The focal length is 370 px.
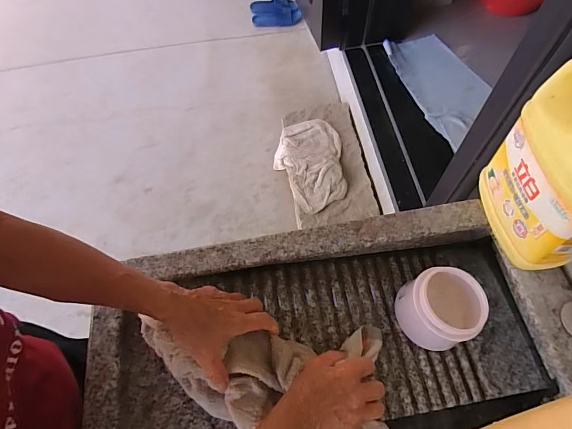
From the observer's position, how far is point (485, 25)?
143.6 centimetres

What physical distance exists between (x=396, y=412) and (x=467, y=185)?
37.2 centimetres

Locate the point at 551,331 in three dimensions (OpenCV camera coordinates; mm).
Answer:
(313, 137, 431)

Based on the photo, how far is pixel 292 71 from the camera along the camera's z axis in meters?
1.702

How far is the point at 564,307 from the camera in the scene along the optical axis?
437mm

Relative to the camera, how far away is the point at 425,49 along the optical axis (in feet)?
4.454

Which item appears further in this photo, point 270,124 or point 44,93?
point 44,93

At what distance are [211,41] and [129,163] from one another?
2.658ft

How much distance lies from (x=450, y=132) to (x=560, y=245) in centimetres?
91.3

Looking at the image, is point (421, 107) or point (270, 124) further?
point (270, 124)

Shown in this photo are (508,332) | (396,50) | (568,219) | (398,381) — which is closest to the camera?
(568,219)

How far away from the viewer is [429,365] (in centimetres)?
49.6

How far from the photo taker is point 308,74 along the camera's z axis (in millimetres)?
1671

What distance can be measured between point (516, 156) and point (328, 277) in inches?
11.14

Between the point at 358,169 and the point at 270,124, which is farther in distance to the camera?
the point at 270,124

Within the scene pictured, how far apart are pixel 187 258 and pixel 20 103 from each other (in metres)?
1.824

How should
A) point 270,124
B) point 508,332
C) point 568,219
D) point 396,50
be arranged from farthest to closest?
point 270,124 > point 396,50 > point 508,332 > point 568,219

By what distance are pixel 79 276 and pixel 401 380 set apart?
0.406m

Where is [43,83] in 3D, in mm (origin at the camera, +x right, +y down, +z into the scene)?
(-1195, -647, 1831)

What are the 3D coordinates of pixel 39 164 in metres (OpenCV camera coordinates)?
(-1.044, -0.210, 1.573)

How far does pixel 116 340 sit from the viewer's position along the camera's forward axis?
1.450 feet

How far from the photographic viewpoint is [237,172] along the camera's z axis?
1.473 meters

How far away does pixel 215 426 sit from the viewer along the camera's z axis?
43.2cm
